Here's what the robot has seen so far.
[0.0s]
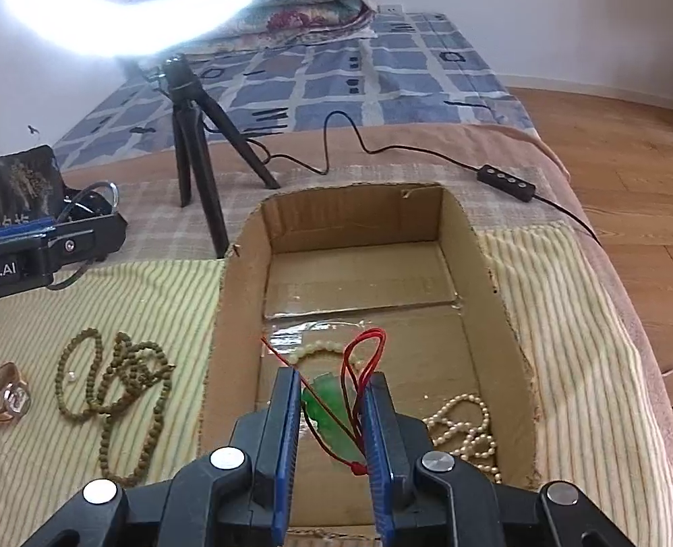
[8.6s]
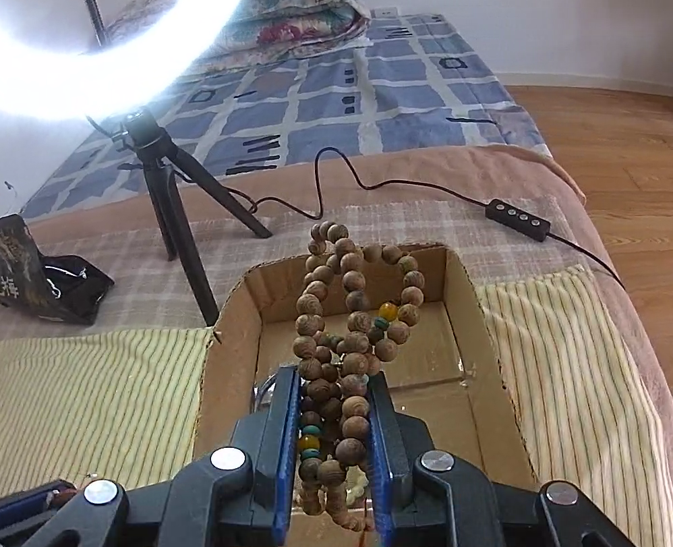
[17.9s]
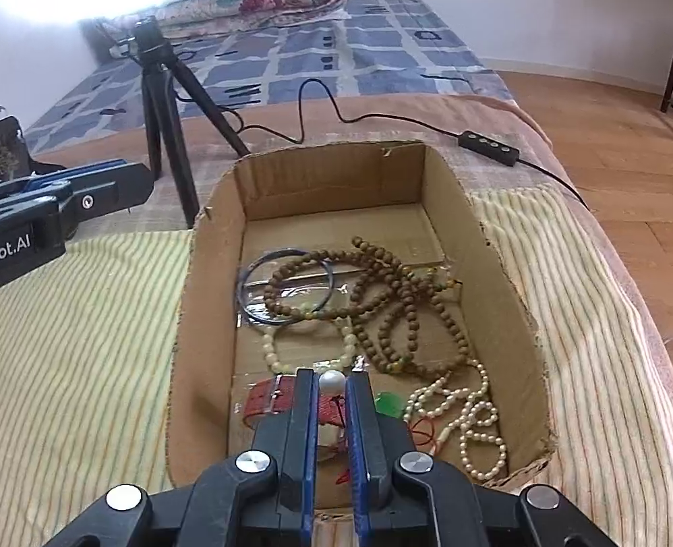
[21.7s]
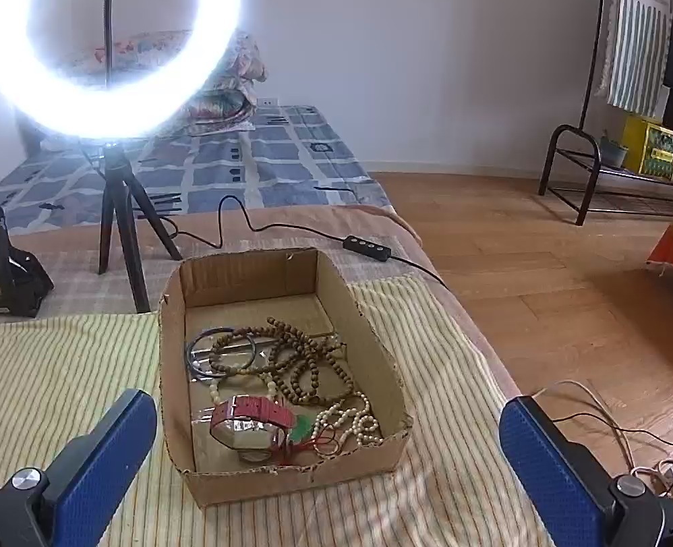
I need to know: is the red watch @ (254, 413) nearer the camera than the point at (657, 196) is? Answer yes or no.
Yes
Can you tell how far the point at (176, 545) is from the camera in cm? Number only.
23.3
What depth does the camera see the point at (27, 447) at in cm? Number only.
27.0
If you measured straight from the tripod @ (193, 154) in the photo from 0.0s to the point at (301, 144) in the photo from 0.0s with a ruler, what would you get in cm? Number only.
21.1
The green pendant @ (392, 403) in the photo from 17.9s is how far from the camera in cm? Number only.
22.3
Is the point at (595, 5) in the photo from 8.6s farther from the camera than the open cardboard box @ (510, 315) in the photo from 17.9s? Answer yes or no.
Yes
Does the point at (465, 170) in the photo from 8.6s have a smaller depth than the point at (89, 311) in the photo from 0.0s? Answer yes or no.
No
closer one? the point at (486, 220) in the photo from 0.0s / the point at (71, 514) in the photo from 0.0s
point at (71, 514) in the photo from 0.0s
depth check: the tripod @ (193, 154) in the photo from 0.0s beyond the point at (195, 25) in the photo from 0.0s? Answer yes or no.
Yes
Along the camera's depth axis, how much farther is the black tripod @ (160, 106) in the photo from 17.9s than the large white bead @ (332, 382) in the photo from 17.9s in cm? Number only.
18.3
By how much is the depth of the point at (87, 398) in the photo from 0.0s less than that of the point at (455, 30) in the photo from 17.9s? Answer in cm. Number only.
110.1
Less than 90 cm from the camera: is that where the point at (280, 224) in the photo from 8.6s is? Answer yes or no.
Yes
